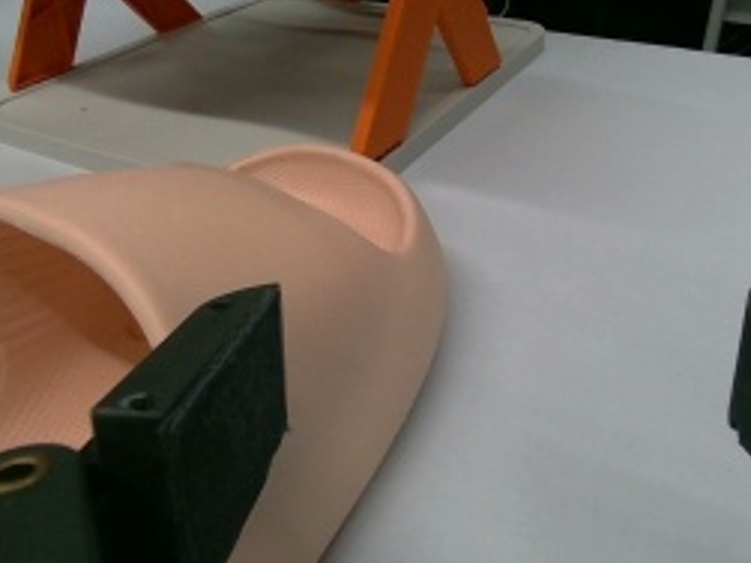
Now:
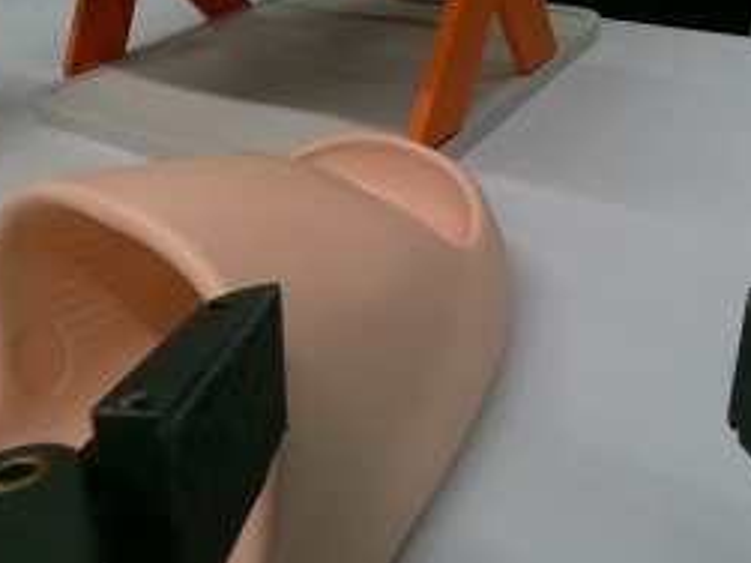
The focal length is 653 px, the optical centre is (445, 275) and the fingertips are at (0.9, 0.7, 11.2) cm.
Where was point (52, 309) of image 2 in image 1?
out of view
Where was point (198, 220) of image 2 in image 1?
[129, 231]
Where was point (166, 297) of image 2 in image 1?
[100, 308]
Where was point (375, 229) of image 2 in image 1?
[310, 237]
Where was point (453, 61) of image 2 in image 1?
[394, 74]
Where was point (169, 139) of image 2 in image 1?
[114, 152]
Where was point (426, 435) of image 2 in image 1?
[357, 434]
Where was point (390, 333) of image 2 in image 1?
[316, 334]
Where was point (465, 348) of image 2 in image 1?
[395, 350]
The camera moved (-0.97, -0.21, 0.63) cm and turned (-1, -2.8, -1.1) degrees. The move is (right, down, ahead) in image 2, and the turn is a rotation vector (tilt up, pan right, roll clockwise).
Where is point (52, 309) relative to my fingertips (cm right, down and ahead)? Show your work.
Match in image 1: out of view, so can't triangulate
Depth ≈ 15.1 cm
Right of the camera = (x - centre x) × depth / focal length = (52 - 445) × 15.1 / 653 = -9.1 cm
Down from the camera = (y - centre y) × depth / focal length = (309 - 275) × 15.1 / 653 = 0.8 cm
From the fingertips = (right, down, depth) - fingertips = (-9.1, 0.8, 15.1) - (0.9, 0.7, 11.2) = (-10.0, 0.1, 3.9) cm
Would the fingertips close on that exact spot? no
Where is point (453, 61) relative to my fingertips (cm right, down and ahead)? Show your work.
Match in image 1: (394, 74)
Lens distortion: small
Without the rotation = (394, 74) rotated by (1, 2.8, 1.1) degrees = (430, 61)
Shift in x = 430 - 453 = -23 px
Pixels from centre = 430 - 445 = -15 px
Depth = (focal length × move right - pixels from centre × move ahead) / shift = (653 × (-0.97) - (-15) × 0.63) / (-23) = (-633.41 - (-9.45)) / (-23) = -623.96 / (-23) = 27.1 cm
Right of the camera = (x - centre x) × depth / focal length = (453 - 445) × 27.1 / 653 = 0.3 cm
Down from the camera = (y - centre y) × depth / focal length = (61 - 275) × 27.1 / 653 = -8.9 cm
From the fingertips = (right, down, depth) - fingertips = (0.3, -8.9, 27.1) - (0.9, 0.7, 11.2) = (-0.6, -9.6, 15.9) cm
Would the fingertips close on that exact spot? no
